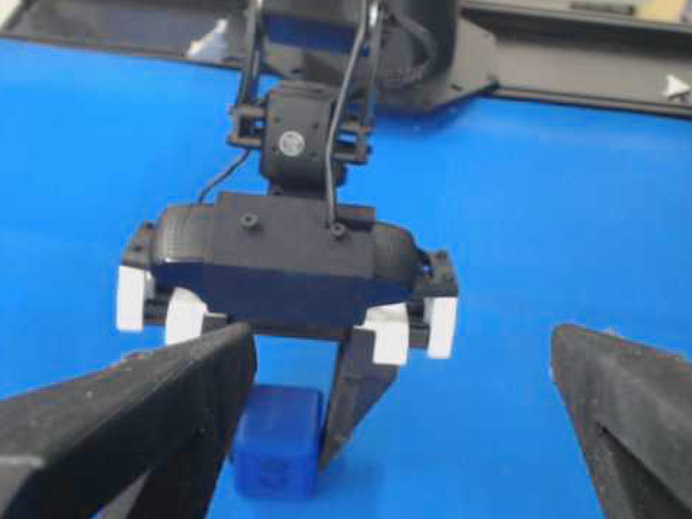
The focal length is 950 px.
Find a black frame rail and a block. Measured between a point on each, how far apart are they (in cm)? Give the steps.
Black frame rail: at (612, 28), depth ≈ 87.6 cm
Block: at (279, 442), depth ≈ 42.1 cm
Offset across the image ≈ 39.8 cm
Depth offset = 87.6 − 42.1 = 45.5 cm
Total distance = √(offset across the image² + depth offset²) = √(39.8² + 45.5²) = 60.5 cm
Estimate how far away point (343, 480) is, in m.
0.47
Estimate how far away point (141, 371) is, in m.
0.12
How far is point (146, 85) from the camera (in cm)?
73.2
